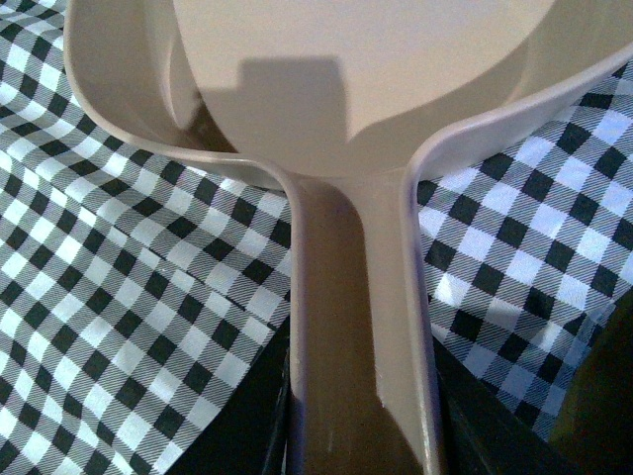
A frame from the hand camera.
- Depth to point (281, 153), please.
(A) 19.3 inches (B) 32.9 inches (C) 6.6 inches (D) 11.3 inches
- (C) 6.6 inches
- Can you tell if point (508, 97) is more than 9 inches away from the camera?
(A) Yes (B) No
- (B) No
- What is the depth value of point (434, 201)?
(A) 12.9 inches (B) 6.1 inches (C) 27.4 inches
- (B) 6.1 inches
